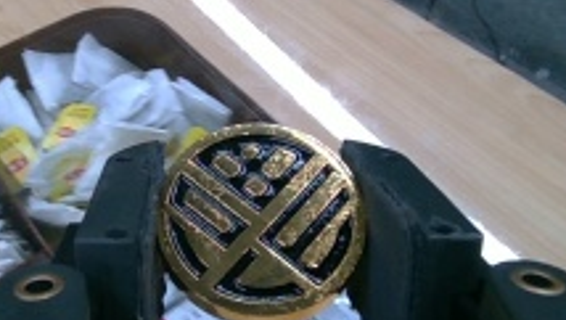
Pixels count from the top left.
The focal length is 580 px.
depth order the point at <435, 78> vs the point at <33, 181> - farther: point at <435, 78>
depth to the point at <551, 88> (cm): 143.9
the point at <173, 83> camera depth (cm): 32.4
